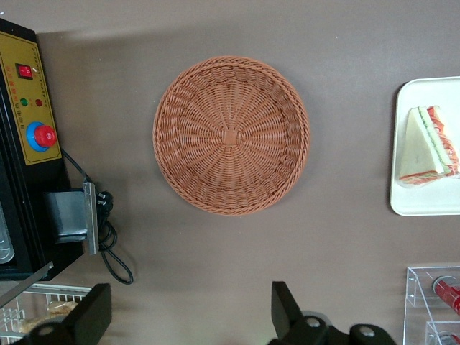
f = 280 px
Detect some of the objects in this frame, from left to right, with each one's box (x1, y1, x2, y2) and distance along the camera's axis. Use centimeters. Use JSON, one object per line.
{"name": "white wire basket", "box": [0, 283, 91, 345], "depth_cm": 71.5}
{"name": "round wicker basket", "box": [153, 56, 310, 215], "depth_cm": 55.6}
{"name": "white rectangular tray", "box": [390, 77, 460, 216], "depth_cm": 55.6}
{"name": "wrapped sandwich", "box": [399, 106, 459, 185], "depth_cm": 46.3}
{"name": "clear acrylic rack", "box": [403, 266, 460, 345], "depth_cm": 62.0}

